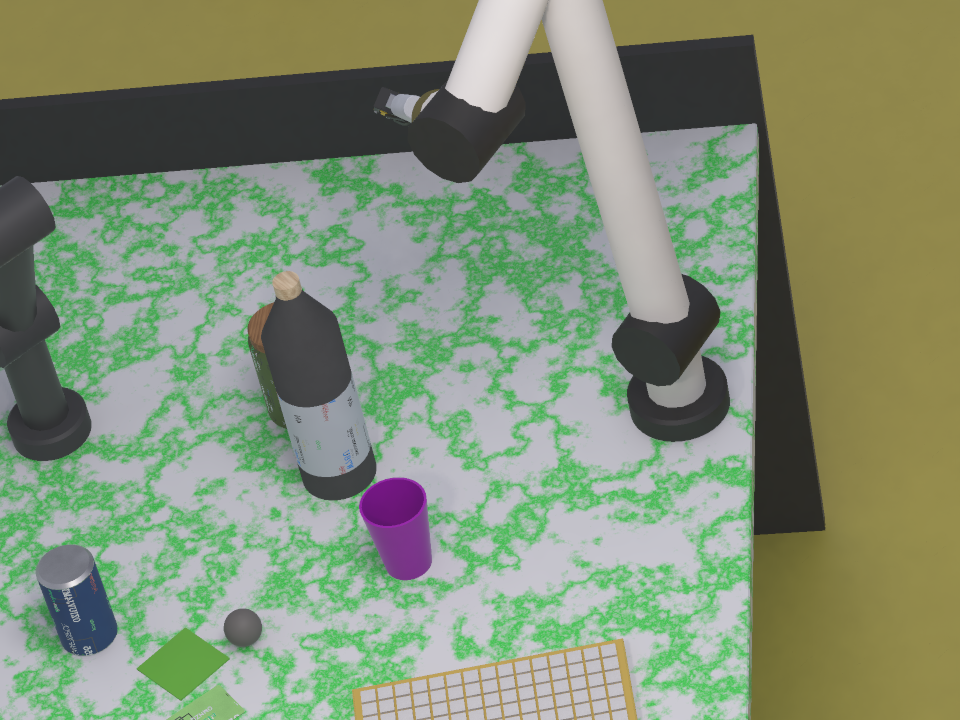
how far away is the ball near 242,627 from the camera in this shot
Approximately 4.08 meters.
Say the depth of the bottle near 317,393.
Approximately 4.13 meters.
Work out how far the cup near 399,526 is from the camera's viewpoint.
Approximately 4.06 meters.
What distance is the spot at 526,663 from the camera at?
Approximately 4.00 meters.
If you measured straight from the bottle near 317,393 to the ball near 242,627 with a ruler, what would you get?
Approximately 0.27 meters.
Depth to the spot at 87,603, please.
Approximately 4.08 meters.
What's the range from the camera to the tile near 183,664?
Approximately 4.10 meters.
